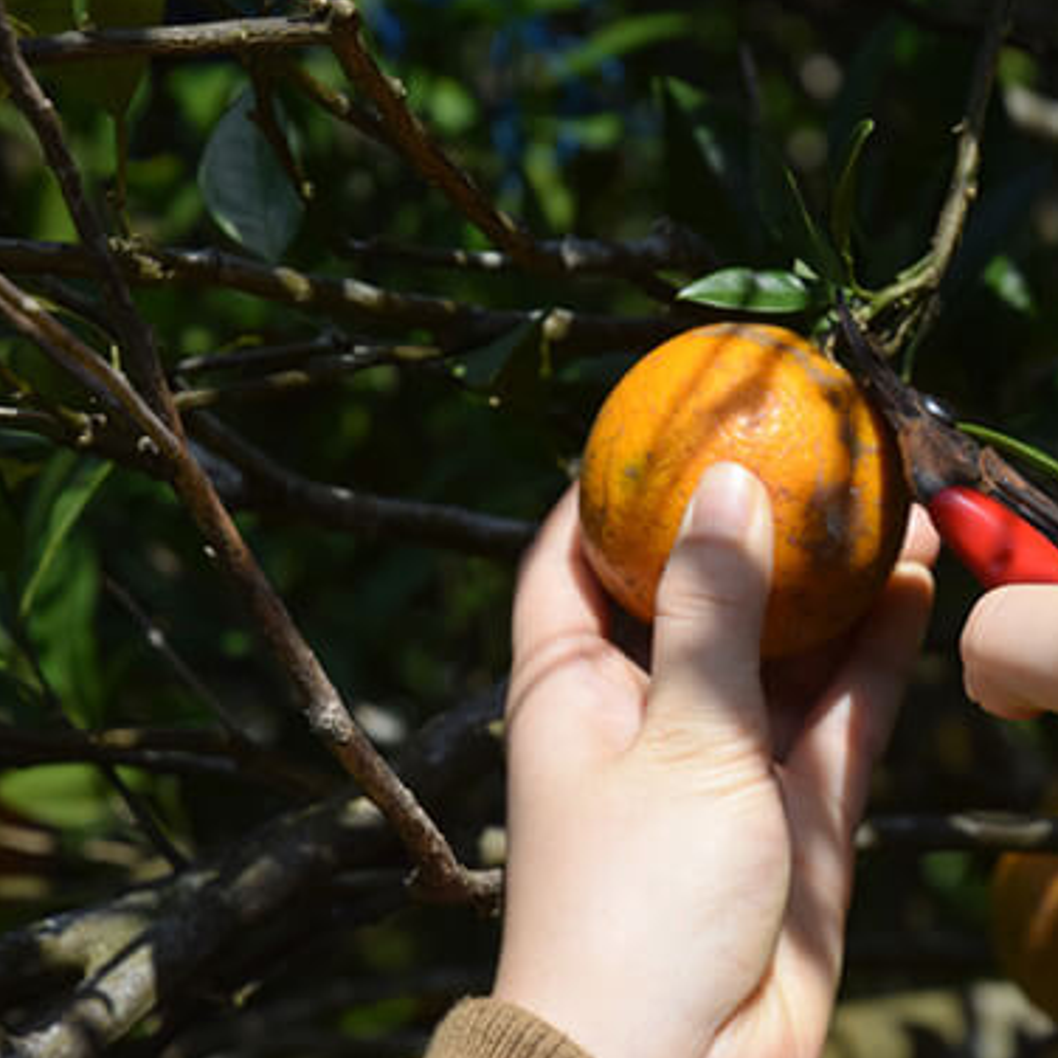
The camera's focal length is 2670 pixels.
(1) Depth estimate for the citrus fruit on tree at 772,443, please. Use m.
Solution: ~0.582 m
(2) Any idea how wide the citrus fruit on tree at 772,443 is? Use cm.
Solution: ~7.2 cm
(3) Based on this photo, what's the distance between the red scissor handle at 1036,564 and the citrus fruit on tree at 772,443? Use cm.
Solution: ~6.4 cm
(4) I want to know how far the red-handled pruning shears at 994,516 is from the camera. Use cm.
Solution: ~58.6 cm
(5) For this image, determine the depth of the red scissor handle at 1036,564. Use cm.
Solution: ~58.6 cm
